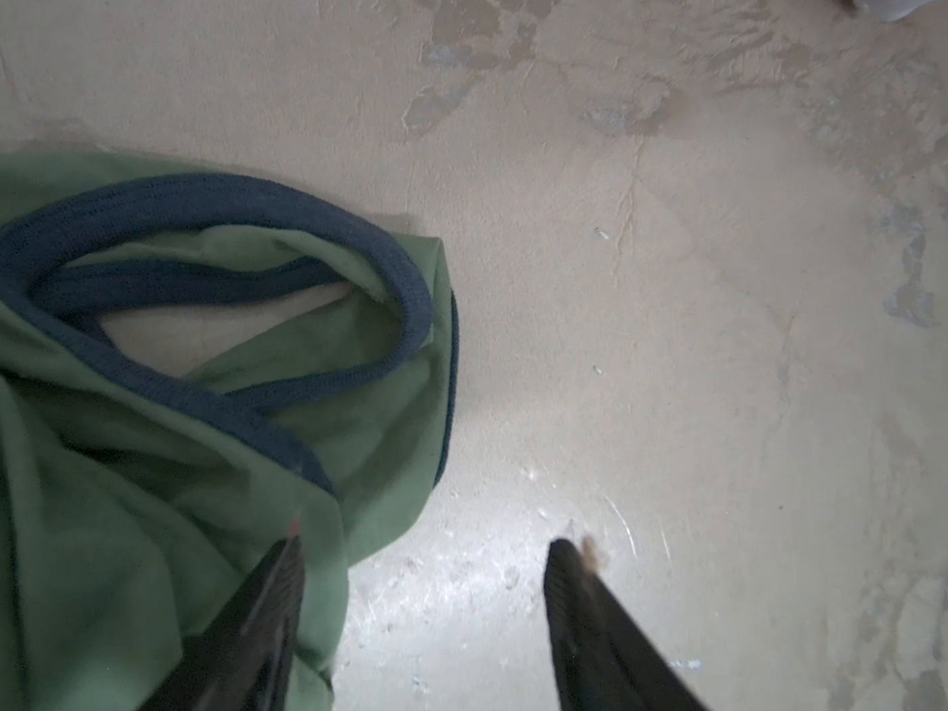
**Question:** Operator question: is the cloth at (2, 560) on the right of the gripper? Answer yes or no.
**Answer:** No.

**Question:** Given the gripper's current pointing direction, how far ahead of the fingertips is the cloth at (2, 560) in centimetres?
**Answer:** 0.5

